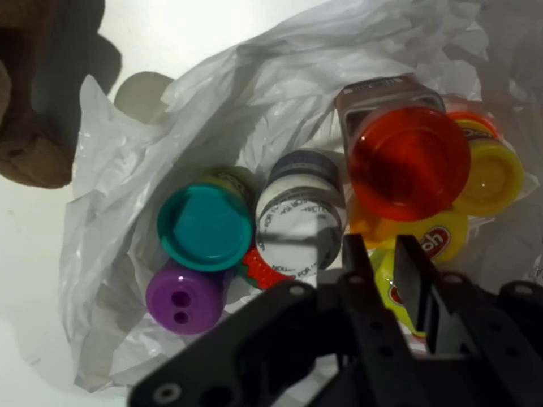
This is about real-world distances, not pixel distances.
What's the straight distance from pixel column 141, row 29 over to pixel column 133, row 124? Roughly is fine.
3 inches
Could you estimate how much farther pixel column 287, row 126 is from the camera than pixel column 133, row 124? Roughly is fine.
2 inches
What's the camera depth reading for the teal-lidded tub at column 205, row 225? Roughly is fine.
9 inches
